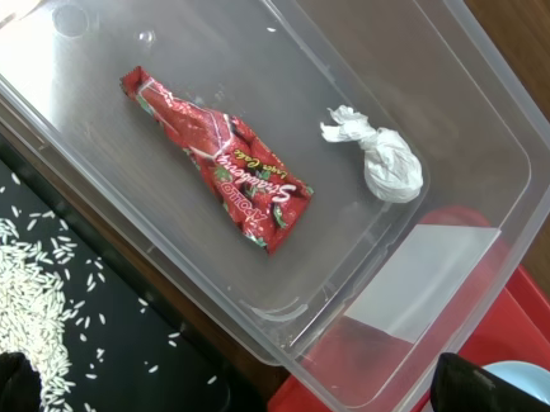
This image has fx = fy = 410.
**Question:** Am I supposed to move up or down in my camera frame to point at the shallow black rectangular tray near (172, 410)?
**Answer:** down

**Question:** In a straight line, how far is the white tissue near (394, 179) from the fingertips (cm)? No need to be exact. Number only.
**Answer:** 21

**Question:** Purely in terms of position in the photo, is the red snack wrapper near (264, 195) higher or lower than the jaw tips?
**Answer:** higher

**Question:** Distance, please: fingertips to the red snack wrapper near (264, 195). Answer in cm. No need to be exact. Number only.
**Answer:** 17

